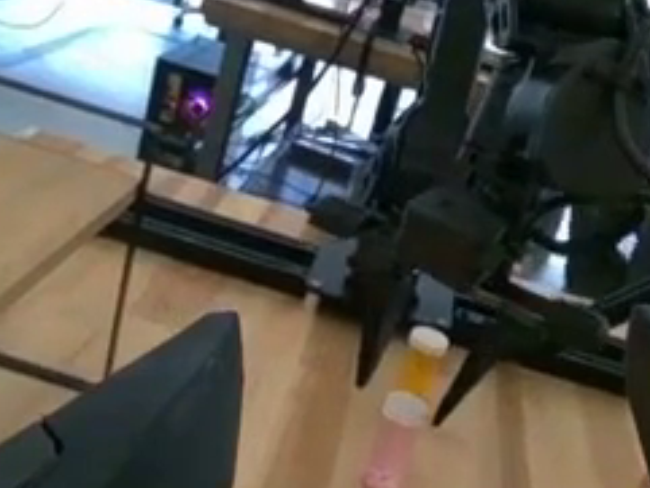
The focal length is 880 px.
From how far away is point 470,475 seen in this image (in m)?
0.59

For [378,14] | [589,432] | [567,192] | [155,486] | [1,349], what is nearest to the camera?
[155,486]

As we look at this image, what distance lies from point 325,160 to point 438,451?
100.54 inches

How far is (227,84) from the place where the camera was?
213.2 centimetres

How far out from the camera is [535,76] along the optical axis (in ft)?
1.51

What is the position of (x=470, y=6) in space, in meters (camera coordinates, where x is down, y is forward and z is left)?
(-0.187, 0.675, -0.115)

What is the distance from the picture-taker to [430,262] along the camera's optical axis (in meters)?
0.46

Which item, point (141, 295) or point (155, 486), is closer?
point (155, 486)

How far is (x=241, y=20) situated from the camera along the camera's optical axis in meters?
2.00

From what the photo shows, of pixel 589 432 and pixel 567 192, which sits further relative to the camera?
pixel 589 432

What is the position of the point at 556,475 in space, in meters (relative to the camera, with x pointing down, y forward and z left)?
(0.162, 0.617, -0.163)

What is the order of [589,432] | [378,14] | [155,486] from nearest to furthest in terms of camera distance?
[155,486] < [589,432] < [378,14]

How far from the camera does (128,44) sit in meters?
4.04

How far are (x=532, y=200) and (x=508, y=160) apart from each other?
0.084 feet

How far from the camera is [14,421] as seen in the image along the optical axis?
0.52 m

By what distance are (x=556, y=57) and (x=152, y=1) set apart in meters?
3.91

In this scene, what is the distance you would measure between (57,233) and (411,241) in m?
0.18

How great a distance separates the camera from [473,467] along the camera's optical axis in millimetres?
601

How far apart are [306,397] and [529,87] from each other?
0.28 metres

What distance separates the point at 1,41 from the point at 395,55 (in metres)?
2.29

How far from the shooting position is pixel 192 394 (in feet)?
0.28

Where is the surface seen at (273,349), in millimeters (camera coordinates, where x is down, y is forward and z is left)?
(79, 672, 38)
